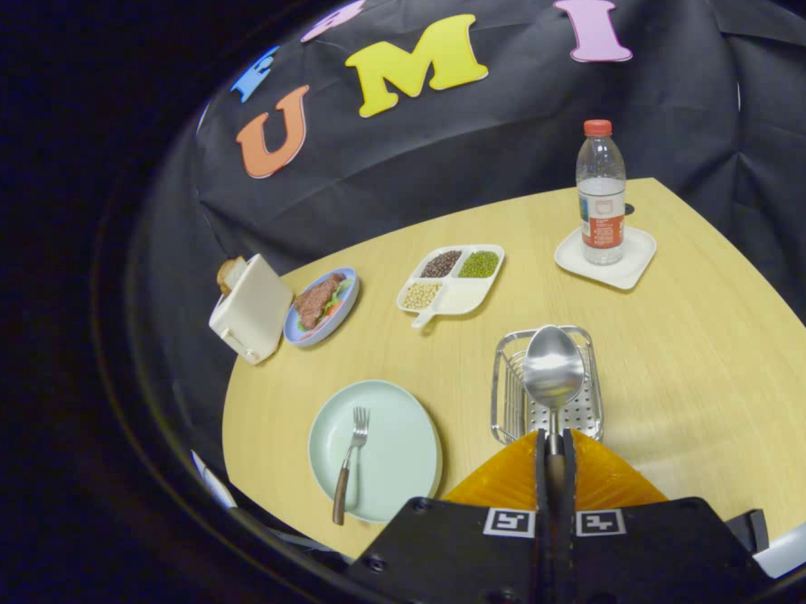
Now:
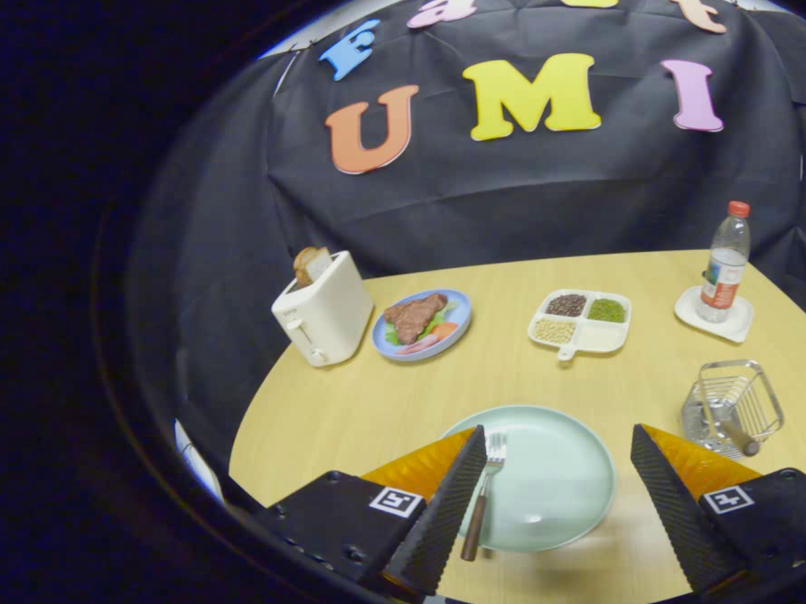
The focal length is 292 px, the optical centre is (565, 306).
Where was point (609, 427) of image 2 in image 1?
[453, 393]
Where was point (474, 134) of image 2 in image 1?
[363, 112]
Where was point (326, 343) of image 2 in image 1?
[253, 342]
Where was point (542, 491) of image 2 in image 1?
[391, 465]
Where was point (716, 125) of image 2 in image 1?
[624, 54]
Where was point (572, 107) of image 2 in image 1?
[455, 64]
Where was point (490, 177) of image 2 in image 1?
[382, 147]
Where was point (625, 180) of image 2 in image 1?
[522, 121]
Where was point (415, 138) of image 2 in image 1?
[310, 131]
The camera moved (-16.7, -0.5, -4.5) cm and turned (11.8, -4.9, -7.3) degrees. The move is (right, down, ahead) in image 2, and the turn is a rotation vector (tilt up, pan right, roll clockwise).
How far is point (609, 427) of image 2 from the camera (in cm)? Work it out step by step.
In image 1: (453, 393)
Lens distortion: too large to triangulate
Estimated depth: about 31.0 cm
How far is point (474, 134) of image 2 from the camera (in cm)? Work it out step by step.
In image 1: (363, 112)
Lens distortion: too large to triangulate
Estimated depth: about 62.6 cm
